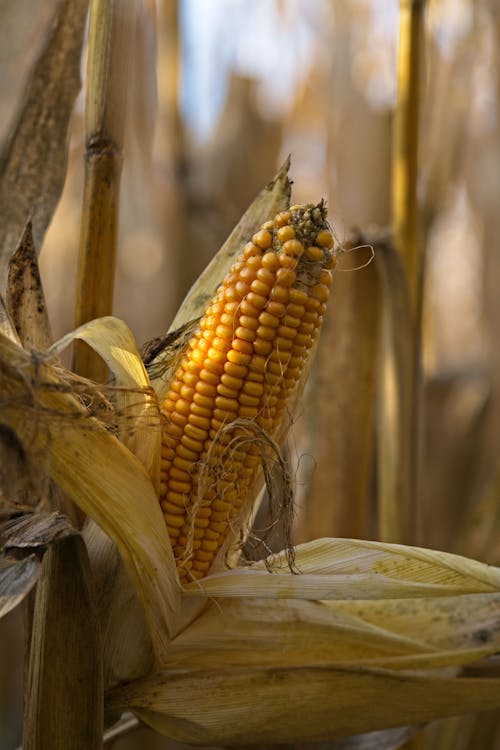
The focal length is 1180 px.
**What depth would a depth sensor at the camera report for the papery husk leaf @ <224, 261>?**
55.8 cm

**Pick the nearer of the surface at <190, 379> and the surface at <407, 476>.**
The surface at <190, 379>

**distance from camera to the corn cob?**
50.1 cm

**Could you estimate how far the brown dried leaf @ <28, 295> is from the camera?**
52.5 cm

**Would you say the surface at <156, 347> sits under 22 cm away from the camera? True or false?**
False

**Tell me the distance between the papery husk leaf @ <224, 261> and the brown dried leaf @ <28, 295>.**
9.4 cm

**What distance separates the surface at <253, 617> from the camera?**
50.2 cm

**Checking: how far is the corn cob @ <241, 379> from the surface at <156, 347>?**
5.5 cm

